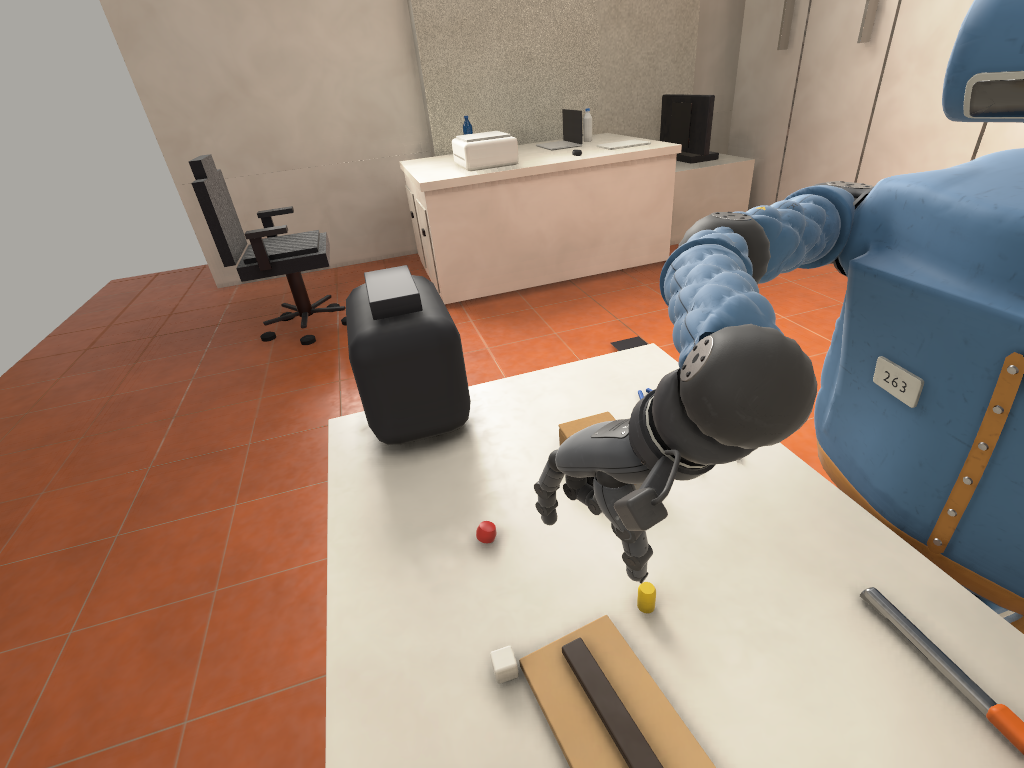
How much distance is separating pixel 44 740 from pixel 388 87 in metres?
4.06

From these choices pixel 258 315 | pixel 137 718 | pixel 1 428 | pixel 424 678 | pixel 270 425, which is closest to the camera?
pixel 424 678

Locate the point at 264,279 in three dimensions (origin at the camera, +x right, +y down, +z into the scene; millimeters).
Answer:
(-2054, -867, 4250)

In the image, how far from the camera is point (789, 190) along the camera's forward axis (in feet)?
12.72

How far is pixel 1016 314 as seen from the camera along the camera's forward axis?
0.48 m

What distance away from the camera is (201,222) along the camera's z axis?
392.3 centimetres

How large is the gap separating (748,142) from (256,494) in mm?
4351

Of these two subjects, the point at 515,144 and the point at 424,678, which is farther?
the point at 515,144

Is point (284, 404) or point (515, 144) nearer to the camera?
point (284, 404)

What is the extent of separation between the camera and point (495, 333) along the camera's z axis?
2993 millimetres

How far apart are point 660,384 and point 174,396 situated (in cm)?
301.7

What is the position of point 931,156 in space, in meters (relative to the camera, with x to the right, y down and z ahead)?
(2.361, -1.280, 2.882)

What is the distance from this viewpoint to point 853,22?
3129 millimetres

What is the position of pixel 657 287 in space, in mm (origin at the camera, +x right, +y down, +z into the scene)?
(956, -634, 3365)

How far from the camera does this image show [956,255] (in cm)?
53.9

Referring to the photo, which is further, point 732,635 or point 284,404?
point 284,404

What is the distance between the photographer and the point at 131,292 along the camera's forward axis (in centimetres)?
429.6

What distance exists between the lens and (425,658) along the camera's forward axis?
1.838 feet

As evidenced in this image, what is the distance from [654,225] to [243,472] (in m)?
2.95

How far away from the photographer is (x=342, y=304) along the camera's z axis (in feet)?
11.87

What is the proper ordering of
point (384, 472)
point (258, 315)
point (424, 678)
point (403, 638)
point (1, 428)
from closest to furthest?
point (424, 678), point (403, 638), point (384, 472), point (1, 428), point (258, 315)

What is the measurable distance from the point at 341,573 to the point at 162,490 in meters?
1.81

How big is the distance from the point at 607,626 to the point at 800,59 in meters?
4.33
